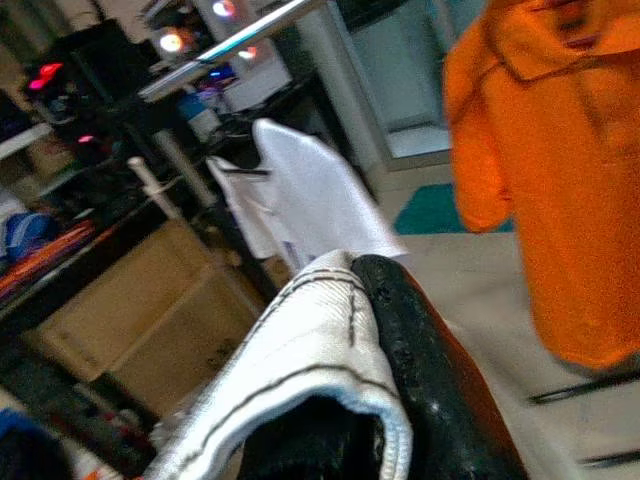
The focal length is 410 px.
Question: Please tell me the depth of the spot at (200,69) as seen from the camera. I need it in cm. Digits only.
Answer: 51.9

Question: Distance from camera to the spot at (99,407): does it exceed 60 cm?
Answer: Yes.

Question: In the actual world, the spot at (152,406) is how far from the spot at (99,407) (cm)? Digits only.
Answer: 13.6

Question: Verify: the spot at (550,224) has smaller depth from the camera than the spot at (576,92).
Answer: No.

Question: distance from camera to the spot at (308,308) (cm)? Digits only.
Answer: 6.6

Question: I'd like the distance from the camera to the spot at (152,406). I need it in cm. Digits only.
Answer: 102.6

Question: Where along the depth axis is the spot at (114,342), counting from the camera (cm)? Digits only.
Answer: 97.9

